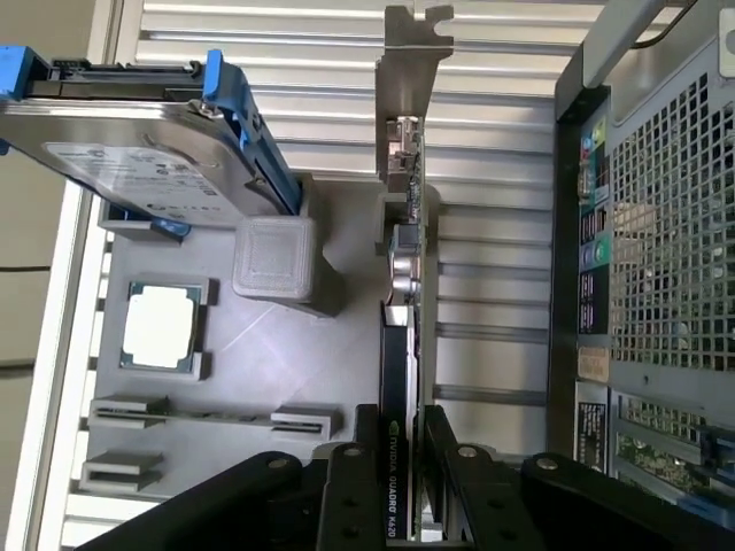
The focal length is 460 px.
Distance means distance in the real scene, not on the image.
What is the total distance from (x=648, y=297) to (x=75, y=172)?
0.268 meters

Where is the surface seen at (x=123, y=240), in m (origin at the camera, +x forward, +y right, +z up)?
(0.305, -0.166, 0.027)

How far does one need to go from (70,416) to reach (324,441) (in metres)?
0.177

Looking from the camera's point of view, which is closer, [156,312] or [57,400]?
[156,312]

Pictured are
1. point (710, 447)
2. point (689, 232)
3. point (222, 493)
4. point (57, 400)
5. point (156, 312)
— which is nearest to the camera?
point (222, 493)

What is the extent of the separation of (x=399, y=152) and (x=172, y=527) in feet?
0.488

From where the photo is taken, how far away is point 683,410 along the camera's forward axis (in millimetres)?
166

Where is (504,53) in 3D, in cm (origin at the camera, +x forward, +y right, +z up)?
(31.4, 9.5, 15.8)

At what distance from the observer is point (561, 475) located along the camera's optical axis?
10.7 centimetres

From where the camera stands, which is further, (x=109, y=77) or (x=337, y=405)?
(x=337, y=405)

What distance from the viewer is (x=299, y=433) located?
10.28 inches

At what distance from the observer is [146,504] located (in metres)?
0.288

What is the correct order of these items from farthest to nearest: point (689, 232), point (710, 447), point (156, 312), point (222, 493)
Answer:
1. point (156, 312)
2. point (689, 232)
3. point (710, 447)
4. point (222, 493)

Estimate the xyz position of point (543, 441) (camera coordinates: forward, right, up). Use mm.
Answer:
(280, 109, -100)

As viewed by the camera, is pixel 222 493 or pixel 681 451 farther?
pixel 681 451

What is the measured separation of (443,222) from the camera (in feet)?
0.989

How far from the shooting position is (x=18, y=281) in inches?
47.65

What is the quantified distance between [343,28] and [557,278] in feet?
0.749

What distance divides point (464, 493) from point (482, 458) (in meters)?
0.021

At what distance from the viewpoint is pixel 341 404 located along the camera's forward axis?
284 mm

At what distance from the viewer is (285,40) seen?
325mm

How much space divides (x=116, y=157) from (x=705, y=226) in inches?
9.19

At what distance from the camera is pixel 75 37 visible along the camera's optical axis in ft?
4.066
